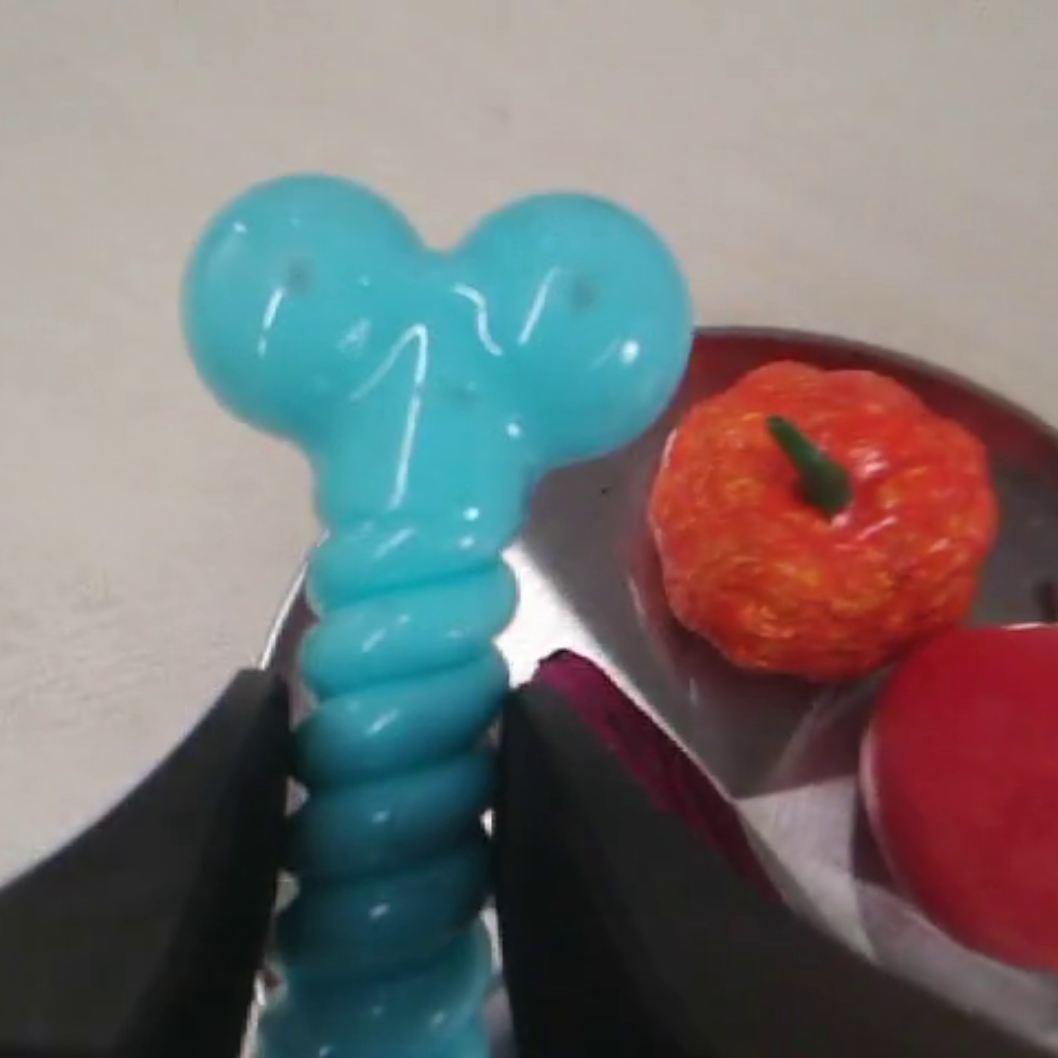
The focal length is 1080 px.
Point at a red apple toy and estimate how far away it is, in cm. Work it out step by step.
Location: (973, 737)
Opposite edges: (969, 629), (969, 944)
Span in pixels = 944 − 629 = 315 px
Real span ≈ 6.7 cm
Distance = focal length × real span / span in pixels = 1080 × 6.7 / 315 = 23.0 cm
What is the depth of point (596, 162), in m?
0.354
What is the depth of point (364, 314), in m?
0.119
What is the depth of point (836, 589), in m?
0.254
